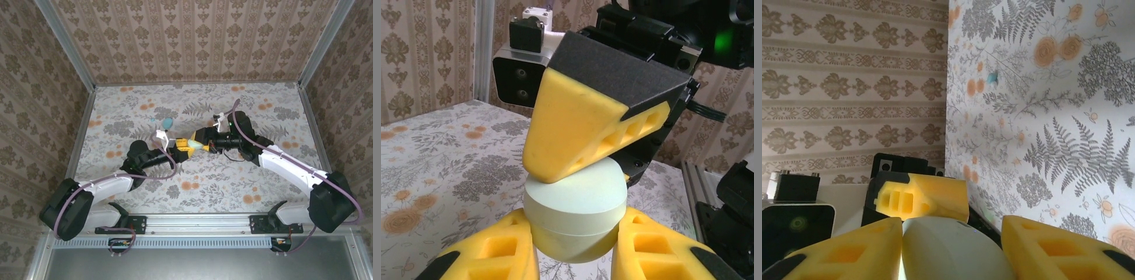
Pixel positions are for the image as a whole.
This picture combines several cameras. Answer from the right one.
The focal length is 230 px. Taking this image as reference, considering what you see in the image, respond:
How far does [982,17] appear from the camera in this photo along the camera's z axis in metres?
0.455

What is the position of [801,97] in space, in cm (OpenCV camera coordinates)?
(-38.1, -11.0, 57.9)

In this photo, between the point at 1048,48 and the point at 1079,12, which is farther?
the point at 1048,48

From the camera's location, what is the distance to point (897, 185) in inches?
5.13

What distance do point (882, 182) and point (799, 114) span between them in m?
0.570

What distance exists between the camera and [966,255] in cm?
7.4

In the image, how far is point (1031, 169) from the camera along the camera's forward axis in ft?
1.159

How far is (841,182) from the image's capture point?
0.658m

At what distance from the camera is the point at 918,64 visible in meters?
0.676

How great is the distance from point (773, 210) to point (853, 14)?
605 millimetres

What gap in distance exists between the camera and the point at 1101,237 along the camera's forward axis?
0.255 meters

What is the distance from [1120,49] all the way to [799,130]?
677 millimetres

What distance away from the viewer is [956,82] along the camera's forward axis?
583 millimetres

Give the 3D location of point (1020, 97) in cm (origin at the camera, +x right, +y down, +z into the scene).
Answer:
(11.3, -6.8, 36.7)

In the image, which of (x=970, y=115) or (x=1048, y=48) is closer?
(x=1048, y=48)

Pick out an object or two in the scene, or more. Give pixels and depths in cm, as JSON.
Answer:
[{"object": "case", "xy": [949, 250], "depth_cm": 7.5}]

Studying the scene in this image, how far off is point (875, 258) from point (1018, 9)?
1.315ft

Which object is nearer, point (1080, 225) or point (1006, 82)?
point (1080, 225)
